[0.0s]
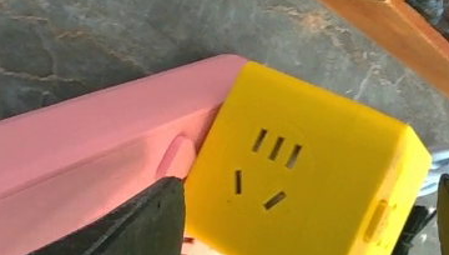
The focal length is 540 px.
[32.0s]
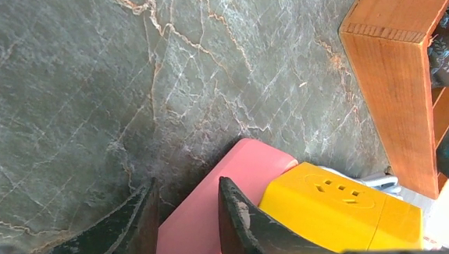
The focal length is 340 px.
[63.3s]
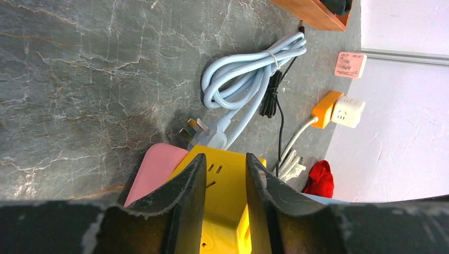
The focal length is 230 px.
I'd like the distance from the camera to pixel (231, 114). 225 mm
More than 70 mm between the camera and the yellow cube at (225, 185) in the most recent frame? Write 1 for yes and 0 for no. 1
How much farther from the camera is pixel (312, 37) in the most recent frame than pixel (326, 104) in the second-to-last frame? 158 mm
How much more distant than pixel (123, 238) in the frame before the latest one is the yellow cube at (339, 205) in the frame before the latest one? 66 mm
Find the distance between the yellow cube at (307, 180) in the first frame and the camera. 157 mm
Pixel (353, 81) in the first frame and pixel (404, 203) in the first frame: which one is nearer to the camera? Pixel (404, 203) in the first frame
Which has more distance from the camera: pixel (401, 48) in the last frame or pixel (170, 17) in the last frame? Pixel (401, 48) in the last frame
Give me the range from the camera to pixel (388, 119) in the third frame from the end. 152 mm
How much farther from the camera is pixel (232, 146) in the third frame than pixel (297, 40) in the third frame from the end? 38 mm
